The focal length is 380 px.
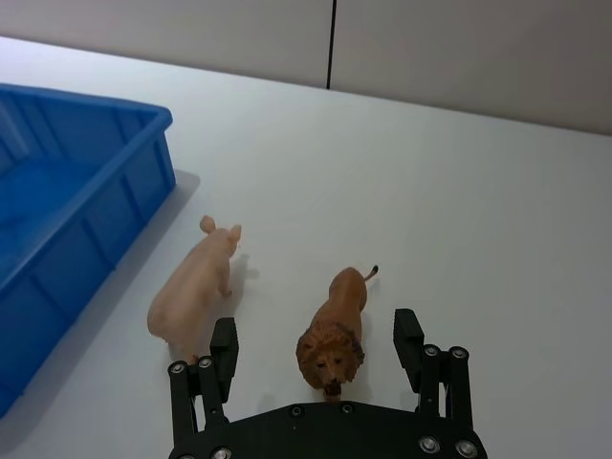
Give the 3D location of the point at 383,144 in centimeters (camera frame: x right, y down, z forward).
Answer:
(8.7, -9.3, 41.2)

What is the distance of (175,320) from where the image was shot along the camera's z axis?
0.200 metres

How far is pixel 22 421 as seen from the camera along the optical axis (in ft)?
0.668

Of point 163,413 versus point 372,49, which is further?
point 372,49

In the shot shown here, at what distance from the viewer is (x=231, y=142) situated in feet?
1.339

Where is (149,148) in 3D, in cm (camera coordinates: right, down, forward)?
(-12.0, -6.3, 29.1)

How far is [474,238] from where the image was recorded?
31.7 centimetres

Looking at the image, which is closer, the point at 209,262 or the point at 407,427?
the point at 407,427

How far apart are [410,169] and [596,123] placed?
9.83 inches

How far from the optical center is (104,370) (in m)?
0.226

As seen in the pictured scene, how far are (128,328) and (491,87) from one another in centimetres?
45.8

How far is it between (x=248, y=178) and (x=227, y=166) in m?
0.029

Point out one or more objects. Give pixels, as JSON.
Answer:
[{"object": "lion toy", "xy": [337, 320]}]

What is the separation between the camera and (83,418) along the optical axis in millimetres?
206

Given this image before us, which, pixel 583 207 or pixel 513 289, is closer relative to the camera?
pixel 513 289

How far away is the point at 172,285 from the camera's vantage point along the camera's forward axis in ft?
0.701

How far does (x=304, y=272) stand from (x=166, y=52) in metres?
0.425

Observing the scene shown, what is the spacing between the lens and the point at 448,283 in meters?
0.282
